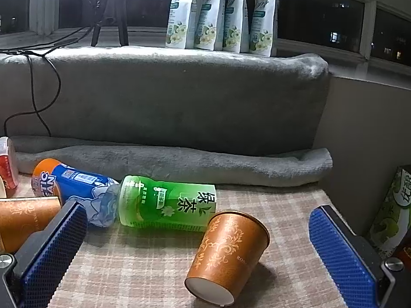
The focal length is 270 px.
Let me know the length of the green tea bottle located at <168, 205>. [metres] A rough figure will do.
It's about 0.11 m long.
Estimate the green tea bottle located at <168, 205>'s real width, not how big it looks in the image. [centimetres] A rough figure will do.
Close to 6 cm.
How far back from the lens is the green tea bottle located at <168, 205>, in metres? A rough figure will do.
Its depth is about 0.30 m.
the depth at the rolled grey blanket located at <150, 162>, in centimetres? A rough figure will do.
The rolled grey blanket located at <150, 162> sits about 41 cm away.
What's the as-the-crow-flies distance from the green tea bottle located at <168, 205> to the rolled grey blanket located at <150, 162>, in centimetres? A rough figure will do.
Straight line: 12 cm.
